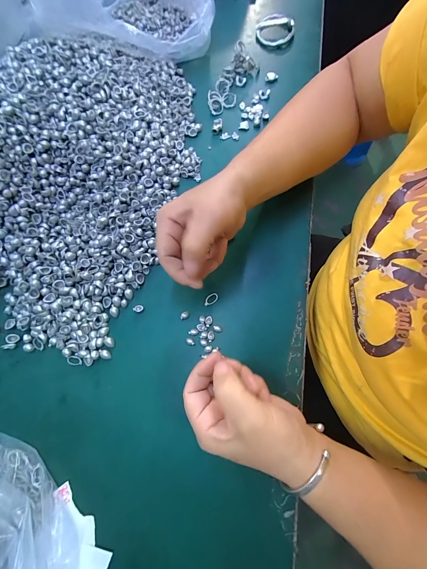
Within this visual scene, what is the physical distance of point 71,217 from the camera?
1.098 ft

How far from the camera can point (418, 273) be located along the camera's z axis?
18.7 cm

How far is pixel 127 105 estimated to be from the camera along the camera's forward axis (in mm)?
356

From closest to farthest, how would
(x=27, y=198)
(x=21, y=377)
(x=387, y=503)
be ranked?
(x=387, y=503) → (x=21, y=377) → (x=27, y=198)

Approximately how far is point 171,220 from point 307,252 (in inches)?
6.63

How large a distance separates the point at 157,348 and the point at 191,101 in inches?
13.84

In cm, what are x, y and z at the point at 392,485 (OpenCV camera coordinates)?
(13.5, 15.3, 17.5)

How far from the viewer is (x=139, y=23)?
407 mm

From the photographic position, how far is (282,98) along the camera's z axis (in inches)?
15.00

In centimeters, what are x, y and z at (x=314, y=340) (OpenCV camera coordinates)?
(12.9, 7.3, 31.1)

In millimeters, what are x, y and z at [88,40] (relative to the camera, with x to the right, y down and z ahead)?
(-165, -321, 367)

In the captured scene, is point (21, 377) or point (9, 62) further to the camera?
point (9, 62)

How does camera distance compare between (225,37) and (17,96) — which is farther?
(225,37)

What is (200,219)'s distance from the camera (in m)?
0.204

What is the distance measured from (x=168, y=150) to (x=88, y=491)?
39.9cm

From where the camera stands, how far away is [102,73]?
354mm

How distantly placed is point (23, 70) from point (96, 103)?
0.294 feet

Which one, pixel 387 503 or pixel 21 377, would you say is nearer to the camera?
pixel 387 503

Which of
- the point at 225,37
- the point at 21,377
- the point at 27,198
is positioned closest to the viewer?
the point at 21,377

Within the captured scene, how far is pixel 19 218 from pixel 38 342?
0.149 metres

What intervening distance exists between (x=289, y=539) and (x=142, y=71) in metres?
0.575

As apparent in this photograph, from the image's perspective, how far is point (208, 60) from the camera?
16.50 inches

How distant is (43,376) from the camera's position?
280mm
